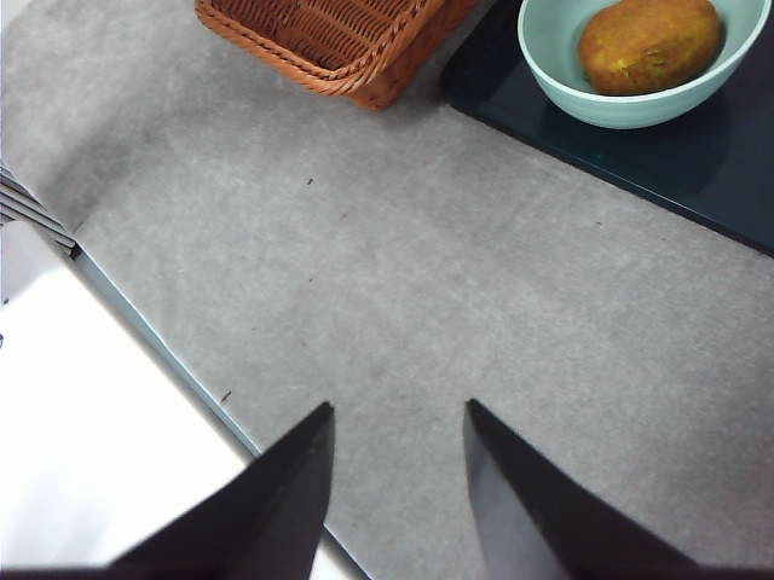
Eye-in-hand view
Operator: Need depth of the brown-yellow oval fruit located at <651, 45> from the camera.
A: 0.291 meters
B: 0.998 meters
C: 0.539 meters
Robot: A
Operator: Based on the hand-eye camera, up or down to aim at the brown-yellow oval fruit located at <651, 45>?
A: up
B: down
Robot: A
Operator: Side offset from my fingertips to the brown-yellow oval fruit located at <651, 45>?
A: left: 0.135 meters
B: right: 0.135 meters
Robot: B
